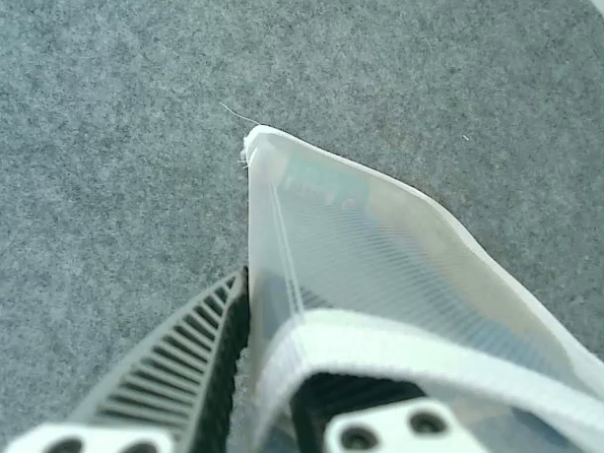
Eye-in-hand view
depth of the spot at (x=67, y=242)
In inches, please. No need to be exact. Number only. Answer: 10
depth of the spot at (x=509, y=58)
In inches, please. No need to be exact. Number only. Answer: 13
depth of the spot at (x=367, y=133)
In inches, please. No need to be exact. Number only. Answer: 12
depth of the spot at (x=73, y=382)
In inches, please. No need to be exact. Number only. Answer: 10
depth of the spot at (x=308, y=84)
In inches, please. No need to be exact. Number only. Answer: 11
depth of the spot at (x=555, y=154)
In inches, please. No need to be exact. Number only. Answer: 13
